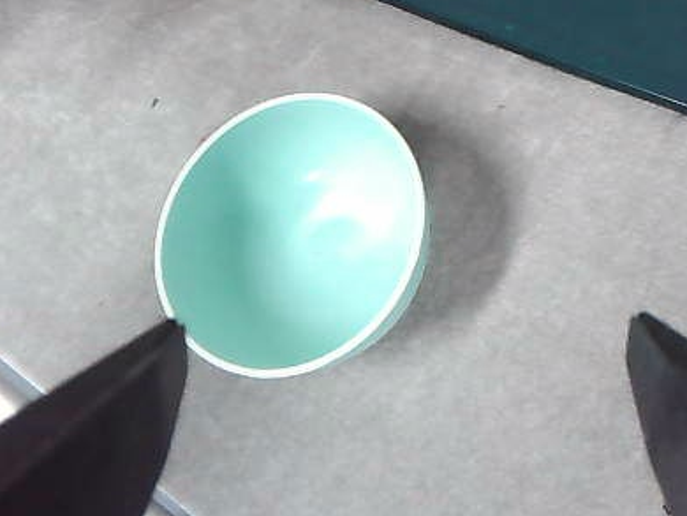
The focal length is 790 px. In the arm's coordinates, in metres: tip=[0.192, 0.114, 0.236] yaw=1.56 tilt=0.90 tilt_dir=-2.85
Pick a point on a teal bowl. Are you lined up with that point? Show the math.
Teal bowl: at (293, 236)
Going straight down, the gripper lands at: (602, 475)
Gap right in the picture ≈ -0.129 m
Gap up in the picture ≈ 0.105 m
Picture right, in the arm's axes = (cos(yaw), sin(yaw)) = (cos(1.56), sin(1.56)) = (0.011, 1.000)
Picture up, in the arm's axes = (-sin(yaw), cos(yaw)) = (-1.000, 0.011)
Move = gap right × picture right + gap up × picture up = -0.129 × (0.011, 1.000) + 0.105 × (-1.000, 0.011) = (-0.106, -0.128) m
Target = tip + move = (0.192, 0.114) + (-0.106, -0.128) = (0.086, -0.014) m
Distance to move = √((-0.106)² + (-0.128)²) = 0.166 m
Lined up (within 0.02 m)? 0.166 ≥ 0.02, so no
